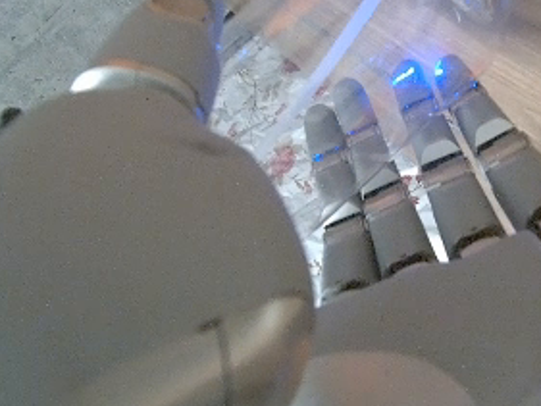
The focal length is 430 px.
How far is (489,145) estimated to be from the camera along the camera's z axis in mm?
104

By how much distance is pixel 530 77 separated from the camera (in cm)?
18.2

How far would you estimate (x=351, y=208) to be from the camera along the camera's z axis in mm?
122

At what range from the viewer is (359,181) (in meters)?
0.123

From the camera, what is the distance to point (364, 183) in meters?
0.123

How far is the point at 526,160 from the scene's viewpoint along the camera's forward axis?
94mm

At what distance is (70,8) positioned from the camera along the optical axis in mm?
842

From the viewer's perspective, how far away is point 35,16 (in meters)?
0.829

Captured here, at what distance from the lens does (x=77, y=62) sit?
905 millimetres
